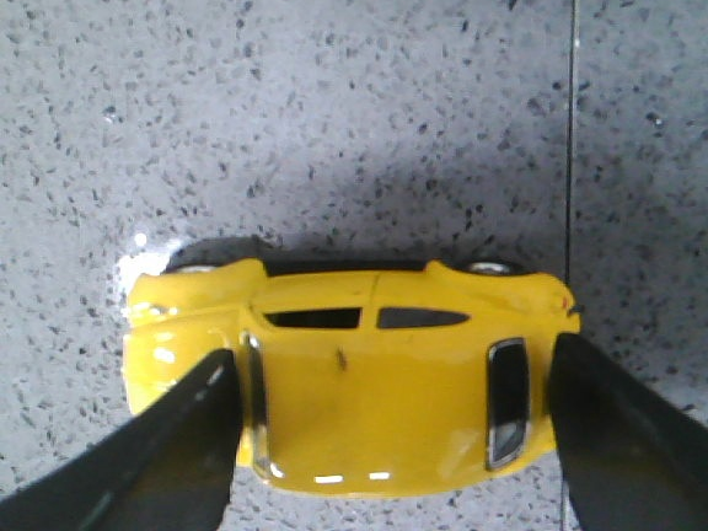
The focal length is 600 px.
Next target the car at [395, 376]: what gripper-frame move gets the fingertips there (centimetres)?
0.2 centimetres left, 0.6 centimetres up and 0.5 centimetres back
